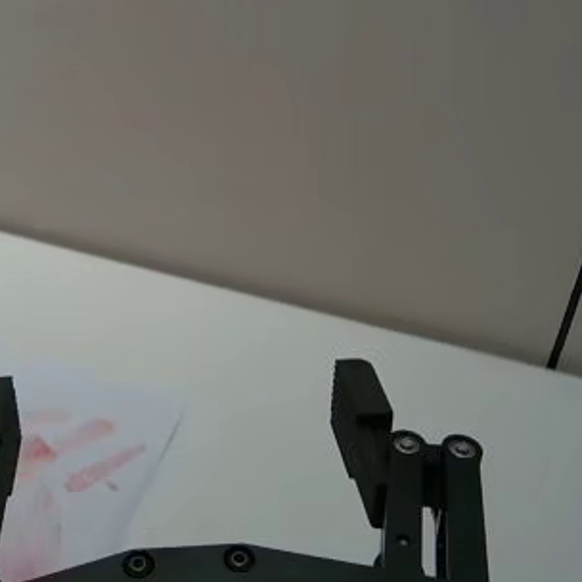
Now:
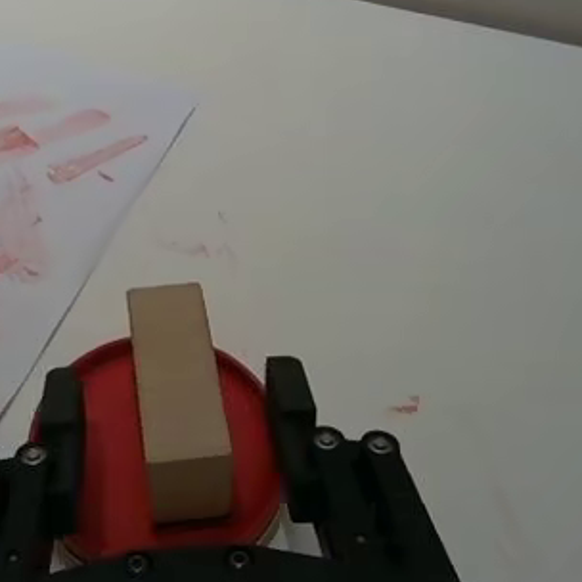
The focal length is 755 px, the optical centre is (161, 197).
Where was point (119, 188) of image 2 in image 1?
[123, 497]
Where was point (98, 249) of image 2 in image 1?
hidden
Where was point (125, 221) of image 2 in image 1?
[129, 527]
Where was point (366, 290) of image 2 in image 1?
out of view
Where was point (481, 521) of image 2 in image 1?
out of view
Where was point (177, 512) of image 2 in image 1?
out of view
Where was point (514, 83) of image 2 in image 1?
[436, 393]
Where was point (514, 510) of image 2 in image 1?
out of view
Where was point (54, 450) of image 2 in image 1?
on the gripper
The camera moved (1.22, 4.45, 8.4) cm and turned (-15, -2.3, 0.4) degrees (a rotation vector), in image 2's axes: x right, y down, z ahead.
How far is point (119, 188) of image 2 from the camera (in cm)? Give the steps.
In image 1: (123, 497)
Lens distortion: small
Without the rotation = (123, 497) rotated by (15, 2.3, -0.4) degrees = (156, 285)
Shift in y = 285 - 188 = 97 px
Pixels from centre = 285 - 197 = 88 px
Depth = (focal length * move down - pixels from centre * move ahead) / shift = (755 * 4.45 - 88 * 8.4) / 97 = (3359.75 - 739.2) / 97 = 2620.55 / 97 = 27.0 cm
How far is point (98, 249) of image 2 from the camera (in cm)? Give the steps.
In image 1: hidden, so can't triangulate
Estimated depth ~ 24.5 cm
